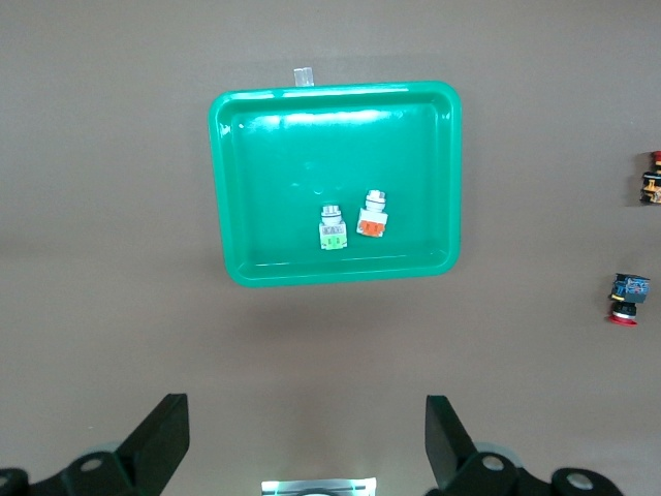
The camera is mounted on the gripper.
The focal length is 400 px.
- Tell me how much farther the gripper must advance to line up with the green tray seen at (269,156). I need it in metres. Leave out the unit.
= 0.407
- State whether the green tray appears left or right of the gripper.
= left
